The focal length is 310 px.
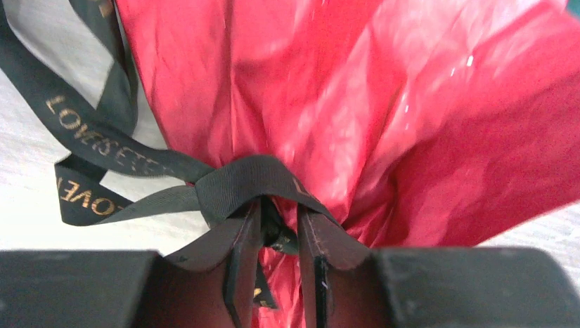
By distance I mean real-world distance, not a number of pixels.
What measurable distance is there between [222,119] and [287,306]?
0.405ft

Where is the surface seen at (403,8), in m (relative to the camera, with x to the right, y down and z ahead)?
(0.056, -0.077, 0.151)

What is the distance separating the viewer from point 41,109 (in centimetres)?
15.4

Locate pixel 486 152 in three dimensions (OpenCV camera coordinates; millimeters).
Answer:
(100, -6, 157)

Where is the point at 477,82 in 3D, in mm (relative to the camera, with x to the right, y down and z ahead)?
(97, -42, 159)

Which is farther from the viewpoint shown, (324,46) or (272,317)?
(272,317)

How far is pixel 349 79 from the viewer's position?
16.4 cm

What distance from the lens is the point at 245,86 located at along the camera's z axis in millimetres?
159

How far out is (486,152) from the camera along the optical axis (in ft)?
0.514

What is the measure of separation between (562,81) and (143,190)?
233 mm

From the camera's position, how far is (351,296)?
4.6 centimetres

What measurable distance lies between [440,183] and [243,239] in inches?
4.87

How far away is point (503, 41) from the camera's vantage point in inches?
5.99

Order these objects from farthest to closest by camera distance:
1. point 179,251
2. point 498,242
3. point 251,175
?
point 498,242
point 251,175
point 179,251

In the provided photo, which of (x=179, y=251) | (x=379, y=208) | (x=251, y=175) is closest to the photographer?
(x=179, y=251)

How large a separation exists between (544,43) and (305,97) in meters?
0.115

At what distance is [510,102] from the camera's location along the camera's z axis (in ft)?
0.498

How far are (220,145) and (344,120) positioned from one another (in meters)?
0.071

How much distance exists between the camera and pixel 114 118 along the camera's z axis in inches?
6.93

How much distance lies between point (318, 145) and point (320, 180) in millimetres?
20

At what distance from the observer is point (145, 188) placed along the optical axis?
0.641 ft

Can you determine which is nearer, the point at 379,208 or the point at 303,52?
the point at 303,52

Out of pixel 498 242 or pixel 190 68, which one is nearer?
pixel 190 68
